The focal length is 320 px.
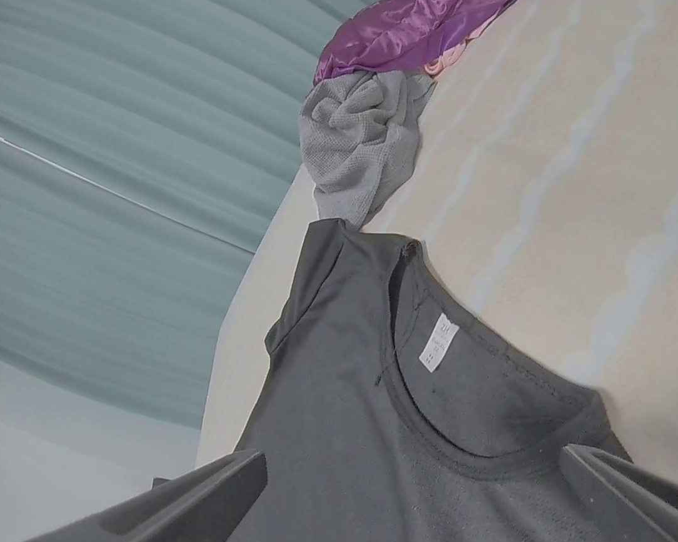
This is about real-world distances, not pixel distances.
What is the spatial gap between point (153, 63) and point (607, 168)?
5.674ft

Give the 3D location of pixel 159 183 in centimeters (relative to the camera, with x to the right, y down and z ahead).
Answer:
(-89.2, -43.1, 152.2)

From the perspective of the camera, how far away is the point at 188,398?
226.7 cm

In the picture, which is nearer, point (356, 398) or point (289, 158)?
point (356, 398)

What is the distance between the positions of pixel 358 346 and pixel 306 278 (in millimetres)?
137

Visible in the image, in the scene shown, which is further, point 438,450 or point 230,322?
point 230,322

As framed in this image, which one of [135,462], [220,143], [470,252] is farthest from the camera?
[135,462]

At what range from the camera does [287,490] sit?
0.280 metres

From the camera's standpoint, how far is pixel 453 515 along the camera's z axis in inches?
4.75

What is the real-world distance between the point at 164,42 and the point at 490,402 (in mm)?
1745

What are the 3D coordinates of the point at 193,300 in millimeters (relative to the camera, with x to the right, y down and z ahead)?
(-854, 162, 1857)

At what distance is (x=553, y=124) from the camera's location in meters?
0.164

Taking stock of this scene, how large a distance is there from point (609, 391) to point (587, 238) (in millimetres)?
70

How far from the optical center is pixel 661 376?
0.072 metres

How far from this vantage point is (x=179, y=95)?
52.88 inches

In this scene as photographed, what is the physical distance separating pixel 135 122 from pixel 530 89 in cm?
169.8

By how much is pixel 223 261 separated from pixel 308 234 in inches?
58.90

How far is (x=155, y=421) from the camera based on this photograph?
2.301m

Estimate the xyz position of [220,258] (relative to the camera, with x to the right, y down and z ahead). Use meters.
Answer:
(-0.639, -0.072, 1.747)

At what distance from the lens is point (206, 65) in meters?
1.298

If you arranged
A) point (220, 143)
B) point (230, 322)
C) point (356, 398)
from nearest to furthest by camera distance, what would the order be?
1. point (356, 398)
2. point (230, 322)
3. point (220, 143)

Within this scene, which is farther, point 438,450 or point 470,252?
point 470,252

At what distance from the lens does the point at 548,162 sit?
158mm
